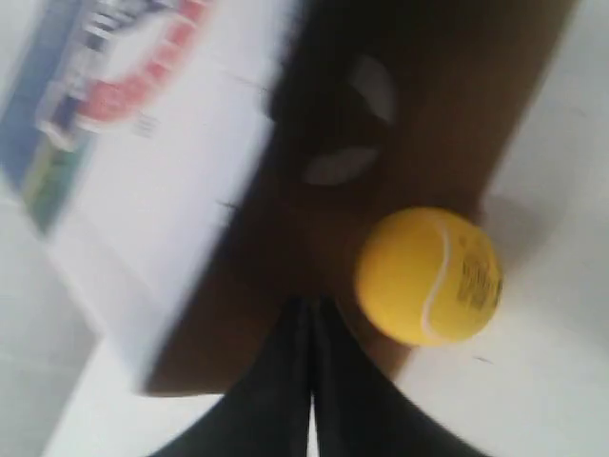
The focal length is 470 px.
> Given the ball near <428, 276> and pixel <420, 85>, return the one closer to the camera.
The ball near <428, 276>, I think.
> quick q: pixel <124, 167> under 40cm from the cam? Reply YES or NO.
YES
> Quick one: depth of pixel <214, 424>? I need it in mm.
About 67mm.
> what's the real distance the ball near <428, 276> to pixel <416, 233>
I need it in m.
Straight line: 0.018m.
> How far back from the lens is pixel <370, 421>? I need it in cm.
The camera is 6.7cm from pixel <370, 421>.
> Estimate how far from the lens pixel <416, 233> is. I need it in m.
The camera is 0.181m from pixel <416, 233>.
